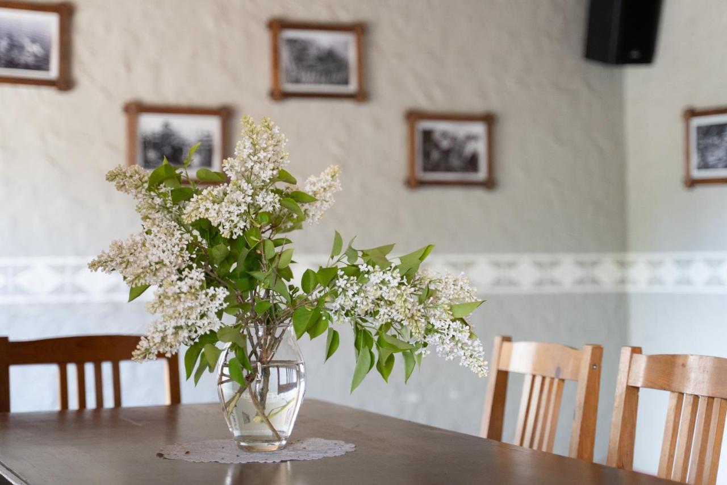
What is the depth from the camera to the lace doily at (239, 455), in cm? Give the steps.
Opposite edges: (158, 451), (354, 449)
True size across the view ≈ 36.5 cm
Size in the image = √((354 − 158)² + (451 − 449)²) = 196 px
Focal length ≈ 860 px
Distance = focal length × true size / size in the image = 860 × 36.5 / 196 = 160.2 cm
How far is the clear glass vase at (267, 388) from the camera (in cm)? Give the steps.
Opposite edges: (278, 327), (278, 450)
True size across the view ≈ 22.0 cm
Size in the image = 450 − 327 = 123 px
Distance = focal length × true size / size in the image = 860 × 22.0 / 123 = 153.8 cm
